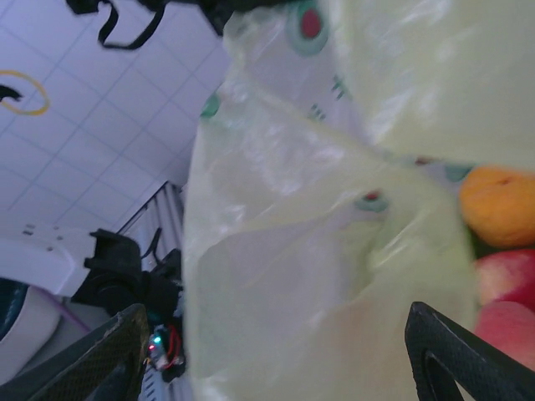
**Question:** tool tip to the orange fruit at <507, 230>, distance please
I need it in cm. No need to be exact.
**Answer:** 21 centimetres

